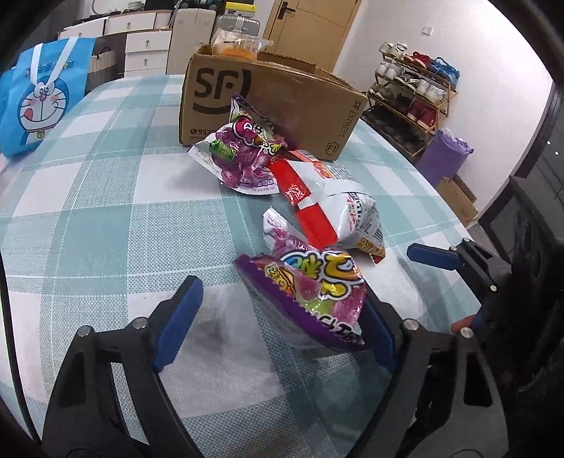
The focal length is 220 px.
<question>Which sits in front relative to the camera, the spot at pixel x=257, y=140 or the red packet @ x=307, y=208?</question>
<answer>red packet @ x=307, y=208</answer>
<question>Find which of the spot at pixel x=235, y=181 and the spot at pixel x=368, y=386 lies farther from the camera.</question>
<answer>spot at pixel x=235, y=181</answer>
<question>The spot at pixel x=413, y=78 vs the spot at pixel x=195, y=256: is the first one nearer the camera? Return a boolean.</question>
<answer>False</answer>
<question>How far is the spot at pixel x=356, y=213 from where the picture was taken? In cm, please. Number only.</question>
<answer>17.2</answer>
<question>How far away from the viewer does the spot at pixel x=365, y=273 sit? In cm, please. Number only.</question>
<answer>21.1</answer>
